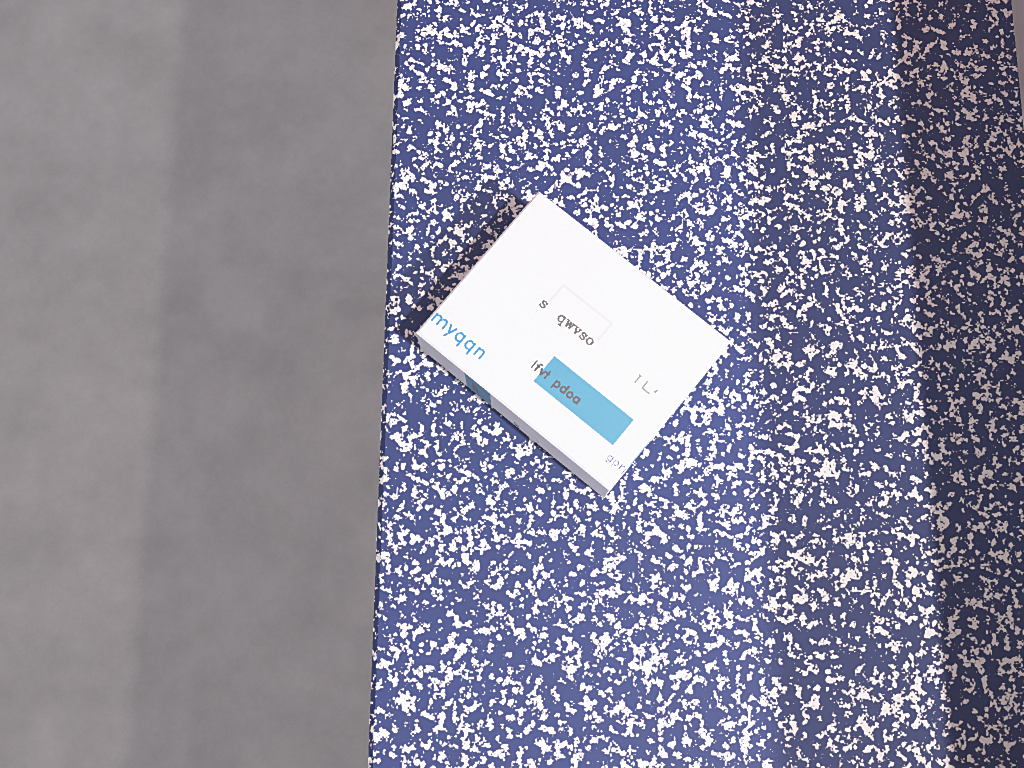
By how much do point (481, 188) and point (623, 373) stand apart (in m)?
0.097

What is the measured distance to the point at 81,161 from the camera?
1.205 meters

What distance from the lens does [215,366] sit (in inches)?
45.83

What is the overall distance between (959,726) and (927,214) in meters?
0.190

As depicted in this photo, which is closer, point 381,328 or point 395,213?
point 395,213

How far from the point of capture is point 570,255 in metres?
0.452

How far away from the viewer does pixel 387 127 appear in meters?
1.211

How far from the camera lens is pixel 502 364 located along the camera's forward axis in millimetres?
444

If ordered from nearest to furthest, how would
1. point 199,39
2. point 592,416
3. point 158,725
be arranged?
1. point 592,416
2. point 158,725
3. point 199,39

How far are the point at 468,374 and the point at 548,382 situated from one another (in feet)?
0.093

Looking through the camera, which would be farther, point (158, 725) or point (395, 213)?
point (158, 725)

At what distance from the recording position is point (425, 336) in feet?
1.463

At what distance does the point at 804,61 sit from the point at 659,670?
242 mm

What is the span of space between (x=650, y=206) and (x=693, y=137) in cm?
3.3

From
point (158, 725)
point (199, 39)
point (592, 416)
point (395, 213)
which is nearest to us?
point (592, 416)

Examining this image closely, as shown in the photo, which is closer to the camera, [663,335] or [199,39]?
[663,335]

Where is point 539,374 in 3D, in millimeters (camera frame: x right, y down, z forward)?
(10, -3, 443)

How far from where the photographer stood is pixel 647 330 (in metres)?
0.446

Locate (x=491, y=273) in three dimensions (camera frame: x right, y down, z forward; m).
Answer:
(-0.007, -0.040, 0.451)

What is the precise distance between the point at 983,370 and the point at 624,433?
0.142 m

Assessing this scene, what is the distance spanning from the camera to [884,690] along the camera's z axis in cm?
44.6

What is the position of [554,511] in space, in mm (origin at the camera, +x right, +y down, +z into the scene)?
(16, 47, 459)

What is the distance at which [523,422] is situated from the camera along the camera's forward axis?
44.4 centimetres
